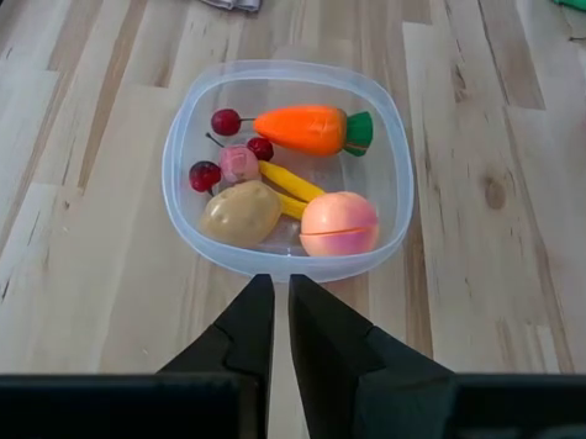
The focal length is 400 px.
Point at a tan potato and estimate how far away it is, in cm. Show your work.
Position in the image: (241, 215)
Endpoints: (227, 243), (258, 181)
Size in the image = sqrt((258 - 227)^2 + (243 - 181)^2) = 69 px
Physical size ≈ 4.8 cm
Depth = focal length * physical size / size in the image = 400 * 4.8 / 69 = 27.8 cm
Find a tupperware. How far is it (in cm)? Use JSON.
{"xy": [252, 86], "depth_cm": 37.5}
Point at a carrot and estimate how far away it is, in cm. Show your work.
Position in the image: (312, 128)
Endpoints: (257, 130), (371, 130)
Size in the image = 371 - 257 = 114 px
Physical size ≈ 8.8 cm
Depth = focal length * physical size / size in the image = 400 * 8.8 / 114 = 30.9 cm
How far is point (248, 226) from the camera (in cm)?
27.2
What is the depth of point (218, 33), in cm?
40.0
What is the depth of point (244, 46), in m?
0.40
